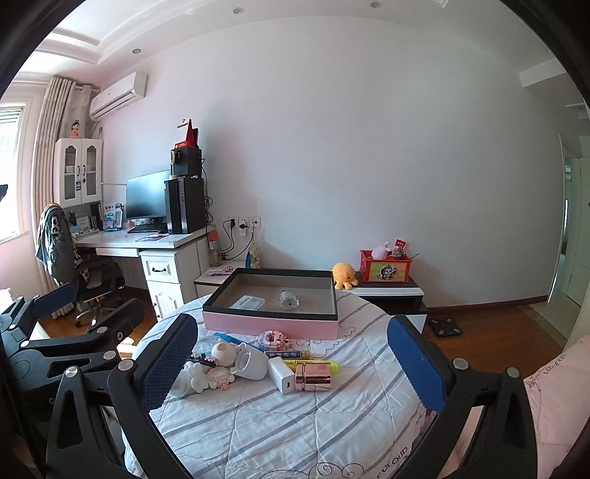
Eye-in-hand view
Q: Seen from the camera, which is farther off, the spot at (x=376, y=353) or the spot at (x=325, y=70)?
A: The spot at (x=325, y=70).
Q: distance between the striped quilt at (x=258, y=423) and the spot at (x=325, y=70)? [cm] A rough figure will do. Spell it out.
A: One hundred ninety-three centimetres.
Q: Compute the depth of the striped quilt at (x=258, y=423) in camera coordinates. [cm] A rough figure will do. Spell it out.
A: Twenty-four centimetres.
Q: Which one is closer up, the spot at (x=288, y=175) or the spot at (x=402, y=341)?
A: The spot at (x=402, y=341).
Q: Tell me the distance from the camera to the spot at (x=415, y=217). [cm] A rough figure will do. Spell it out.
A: One hundred forty-nine centimetres.
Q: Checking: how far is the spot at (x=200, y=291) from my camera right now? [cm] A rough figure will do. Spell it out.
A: One hundred forty-three centimetres.
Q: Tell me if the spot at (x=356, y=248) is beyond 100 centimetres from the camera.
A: Yes.
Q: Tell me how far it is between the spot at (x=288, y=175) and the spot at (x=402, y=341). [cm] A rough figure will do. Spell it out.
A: One hundred fifty-six centimetres.
